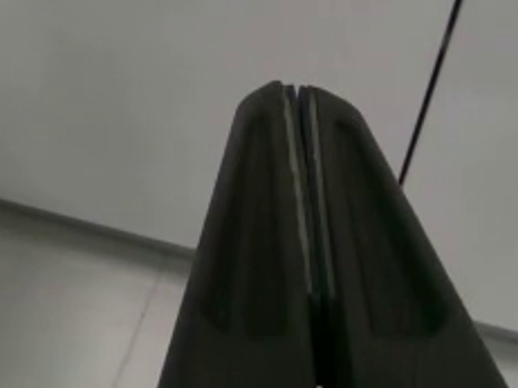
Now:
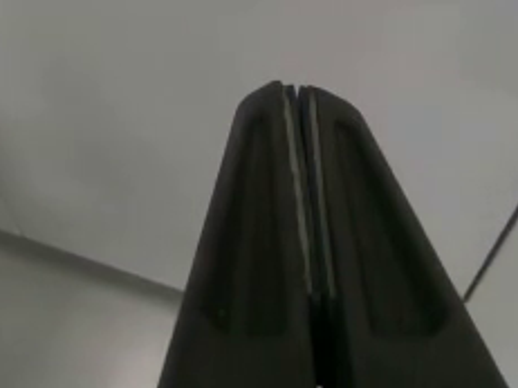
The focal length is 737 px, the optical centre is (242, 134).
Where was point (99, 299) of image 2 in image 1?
[61, 259]
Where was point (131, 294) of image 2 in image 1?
[92, 253]
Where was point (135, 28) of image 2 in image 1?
out of view
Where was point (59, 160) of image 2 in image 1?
[20, 95]
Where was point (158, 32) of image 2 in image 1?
out of view
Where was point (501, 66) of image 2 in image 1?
out of view
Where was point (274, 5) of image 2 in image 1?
out of view
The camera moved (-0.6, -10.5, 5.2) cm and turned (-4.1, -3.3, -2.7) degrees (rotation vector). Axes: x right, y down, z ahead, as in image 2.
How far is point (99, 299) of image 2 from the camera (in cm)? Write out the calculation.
Match in image 1: (61, 259)
Lens distortion: small
Without the rotation = (61, 259) rotated by (4.1, 3.3, 2.7) degrees = (103, 197)
Parallax in y = 197 − 299 = -102 px
Pixels from centre = 197 − 134 = 63 px
Depth = (focal length × move down − pixels from centre × move ahead) / parallax = (737 × (-10.5) − 63 × 5.2) / (-102) = (-7738.5 − 327.6) / (-102) = -8066.1 / (-102) = 79.1 cm
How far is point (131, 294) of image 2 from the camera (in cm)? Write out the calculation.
Match in image 1: (92, 253)
Lens distortion: small
Without the rotation = (92, 253) rotated by (4.1, 3.3, 2.7) degrees = (133, 192)
Parallax in y = 192 − 294 = -102 px
Pixels from centre = 192 − 134 = 58 px
Depth = (focal length × move down − pixels from centre × move ahead) / parallax = (737 × (-10.5) − 58 × 5.2) / (-102) = (-7738.5 − 301.6) / (-102) = -8040.1 / (-102) = 78.8 cm
